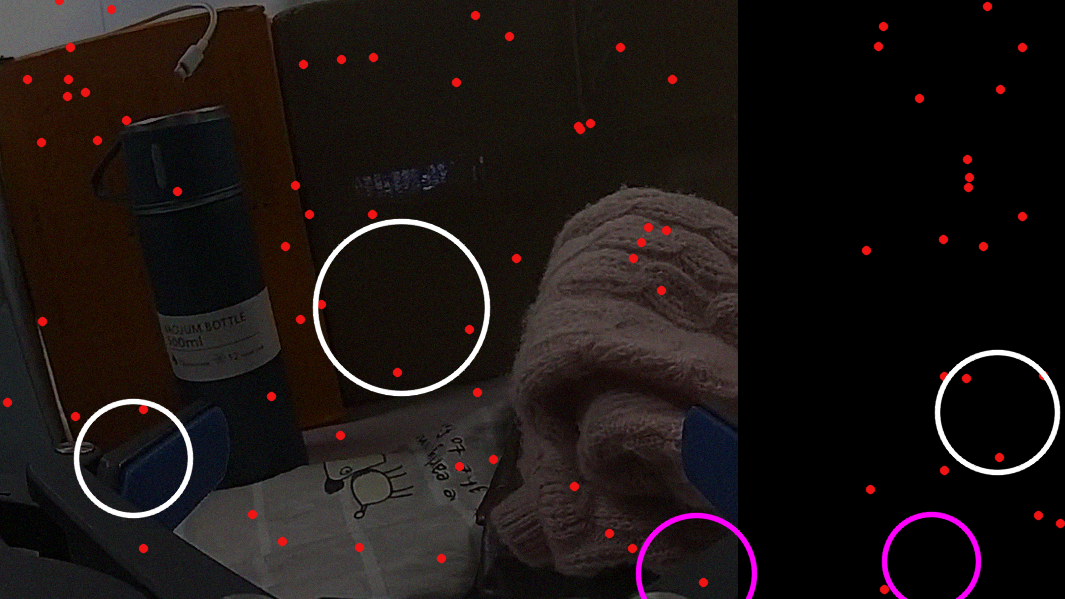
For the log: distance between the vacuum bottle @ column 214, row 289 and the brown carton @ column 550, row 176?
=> ~23.6 centimetres
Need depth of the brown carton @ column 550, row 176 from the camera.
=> ~45.9 centimetres
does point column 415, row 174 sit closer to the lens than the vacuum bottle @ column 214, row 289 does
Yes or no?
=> no
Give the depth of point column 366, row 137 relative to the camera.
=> ~44.5 centimetres
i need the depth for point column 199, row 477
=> ~11.9 centimetres
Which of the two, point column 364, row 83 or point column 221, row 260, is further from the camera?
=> point column 364, row 83
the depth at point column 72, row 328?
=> ~44.5 centimetres
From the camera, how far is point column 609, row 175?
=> ~46.0 centimetres
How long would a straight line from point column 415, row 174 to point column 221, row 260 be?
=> ~15.1 centimetres
